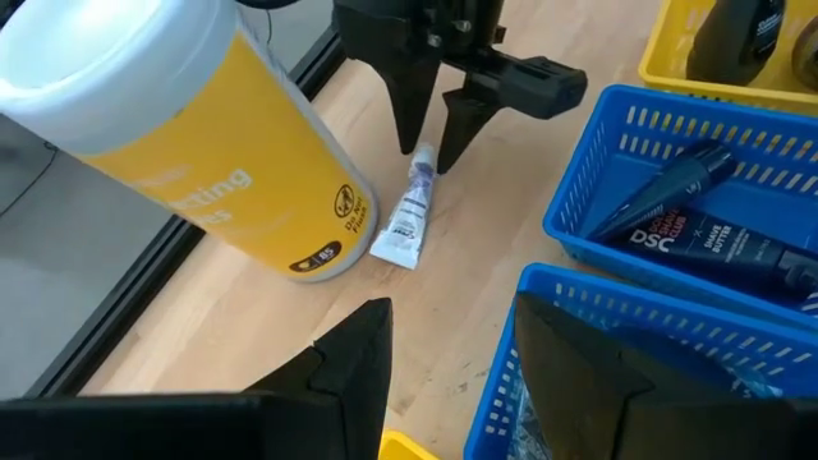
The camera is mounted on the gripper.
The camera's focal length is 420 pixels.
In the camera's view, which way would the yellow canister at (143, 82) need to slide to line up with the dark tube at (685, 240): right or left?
right

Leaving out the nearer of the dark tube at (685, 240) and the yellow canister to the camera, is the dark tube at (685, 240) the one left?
yes

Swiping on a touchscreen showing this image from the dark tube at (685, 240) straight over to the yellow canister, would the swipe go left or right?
left

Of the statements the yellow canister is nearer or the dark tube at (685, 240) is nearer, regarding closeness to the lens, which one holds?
the yellow canister is nearer

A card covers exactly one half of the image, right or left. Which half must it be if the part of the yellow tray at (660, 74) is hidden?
right

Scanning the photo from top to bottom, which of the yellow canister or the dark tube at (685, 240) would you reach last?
the dark tube

